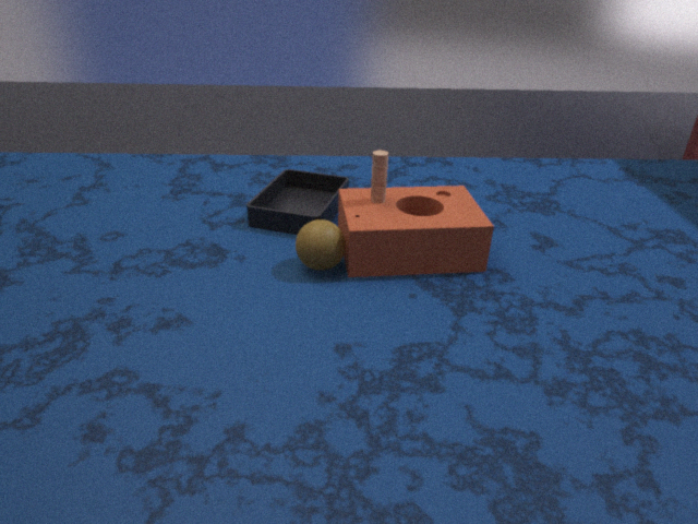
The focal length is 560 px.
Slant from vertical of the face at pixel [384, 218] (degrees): 90 deg
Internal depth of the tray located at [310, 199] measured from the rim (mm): 20 millimetres
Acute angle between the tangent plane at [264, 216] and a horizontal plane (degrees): 90 deg
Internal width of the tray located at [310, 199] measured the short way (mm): 70 millimetres
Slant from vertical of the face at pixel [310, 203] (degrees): 90 deg
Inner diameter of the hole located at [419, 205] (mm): 42 millimetres
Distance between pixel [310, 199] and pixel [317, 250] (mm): 158 millimetres
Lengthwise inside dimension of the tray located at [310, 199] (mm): 99 millimetres
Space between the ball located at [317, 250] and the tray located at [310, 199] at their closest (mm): 32 millimetres
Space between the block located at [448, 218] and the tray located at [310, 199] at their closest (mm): 12 millimetres
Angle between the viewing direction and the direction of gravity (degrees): 59 deg
